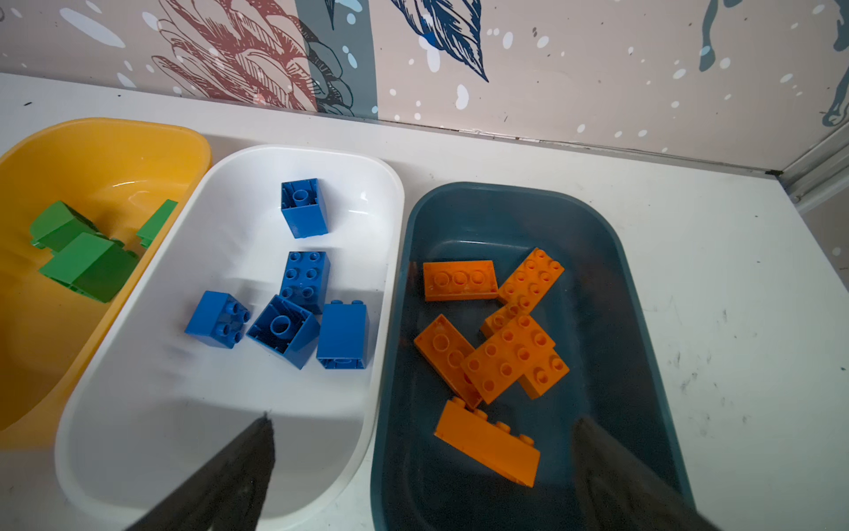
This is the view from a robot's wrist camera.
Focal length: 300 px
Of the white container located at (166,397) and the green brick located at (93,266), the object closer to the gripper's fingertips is the white container.
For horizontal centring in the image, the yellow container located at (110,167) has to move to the right.
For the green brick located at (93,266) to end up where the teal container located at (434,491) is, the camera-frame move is 265 millimeters right, 139 millimeters down and 33 millimeters back.
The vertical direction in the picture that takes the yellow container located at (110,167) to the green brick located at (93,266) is down.
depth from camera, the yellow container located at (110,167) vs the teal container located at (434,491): farther
